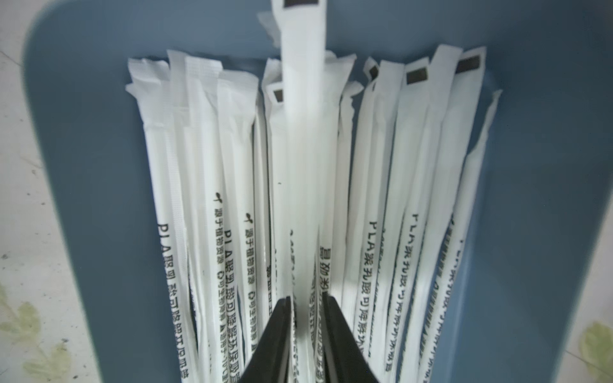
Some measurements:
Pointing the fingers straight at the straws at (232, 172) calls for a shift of 3.4cm to the left and 4.9cm up.
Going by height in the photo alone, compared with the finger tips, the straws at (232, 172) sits higher.
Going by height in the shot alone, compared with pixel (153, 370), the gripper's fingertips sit higher.
